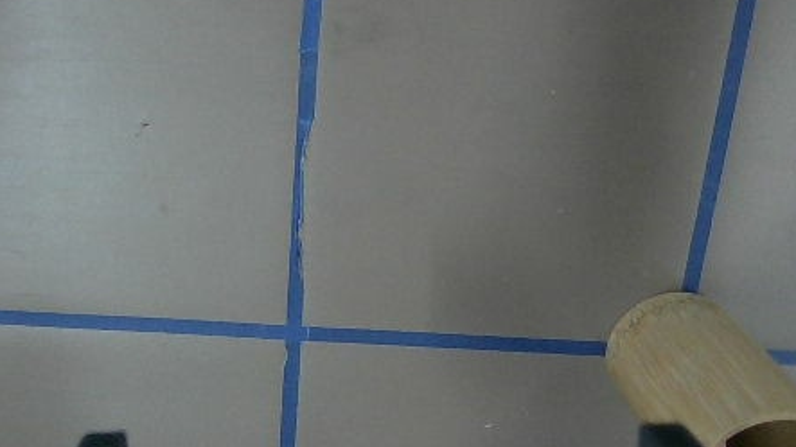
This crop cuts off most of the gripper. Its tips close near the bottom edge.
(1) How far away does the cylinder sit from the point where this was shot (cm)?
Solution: 43.8
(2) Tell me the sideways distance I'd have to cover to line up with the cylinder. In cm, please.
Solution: 18.1 right
